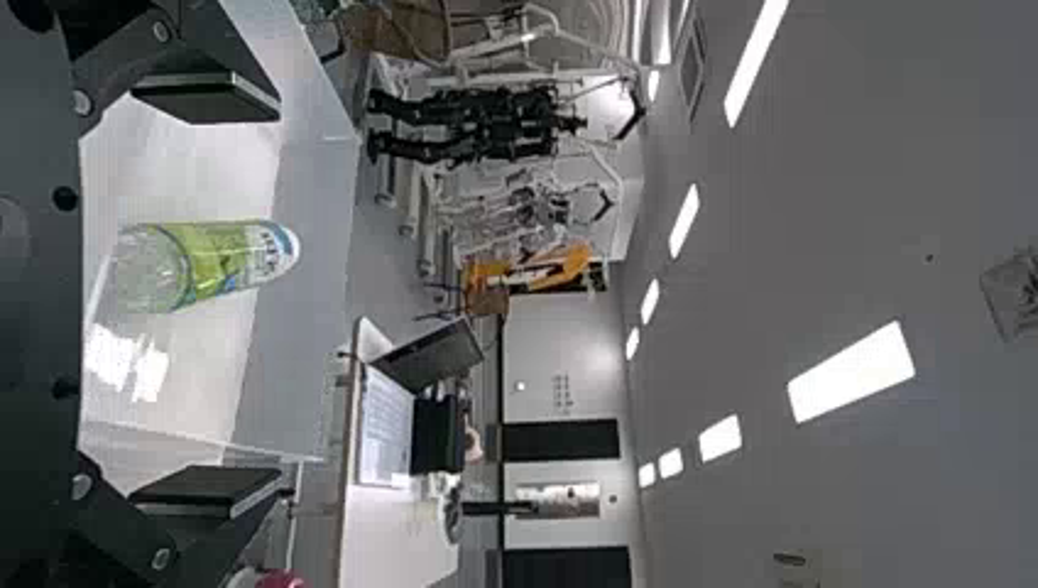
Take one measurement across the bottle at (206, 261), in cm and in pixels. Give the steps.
Real size ≈ 5.1 cm
Edges: (205, 225), (207, 298)
Size in pixels = √((207 - 205)² + (298 - 225)²) = 73 px
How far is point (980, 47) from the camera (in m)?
2.007
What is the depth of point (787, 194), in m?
3.531
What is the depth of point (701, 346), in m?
5.306
